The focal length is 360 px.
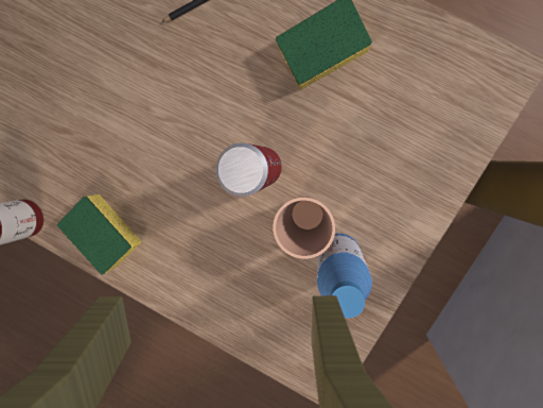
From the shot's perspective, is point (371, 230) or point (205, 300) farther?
point (205, 300)

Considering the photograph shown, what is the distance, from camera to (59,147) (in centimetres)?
52.3

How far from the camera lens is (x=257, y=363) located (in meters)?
0.524

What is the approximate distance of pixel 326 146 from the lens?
1.547ft

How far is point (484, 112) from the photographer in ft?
1.446

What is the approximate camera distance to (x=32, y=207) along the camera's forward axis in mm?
528

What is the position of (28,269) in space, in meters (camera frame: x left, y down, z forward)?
(0.843, 0.226, 1.254)

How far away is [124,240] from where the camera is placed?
0.491 m

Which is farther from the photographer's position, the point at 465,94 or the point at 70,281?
the point at 70,281

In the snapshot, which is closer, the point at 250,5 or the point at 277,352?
the point at 250,5

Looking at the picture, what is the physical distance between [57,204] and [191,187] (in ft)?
0.684

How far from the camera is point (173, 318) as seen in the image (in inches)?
20.97

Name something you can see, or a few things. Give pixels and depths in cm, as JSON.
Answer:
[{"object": "cup", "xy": [303, 227], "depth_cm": 48.5}, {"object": "bottle", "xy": [345, 274], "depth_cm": 34.7}, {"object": "can", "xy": [247, 168], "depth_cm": 35.4}, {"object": "sponge", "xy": [323, 43], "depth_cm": 42.1}]

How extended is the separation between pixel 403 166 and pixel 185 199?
0.971 feet

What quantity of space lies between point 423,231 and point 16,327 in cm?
143.7

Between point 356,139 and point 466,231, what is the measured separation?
0.746 metres

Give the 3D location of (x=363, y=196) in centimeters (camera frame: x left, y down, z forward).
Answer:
(-12.0, -1.0, 47.3)

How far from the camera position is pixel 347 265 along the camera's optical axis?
1.176 feet
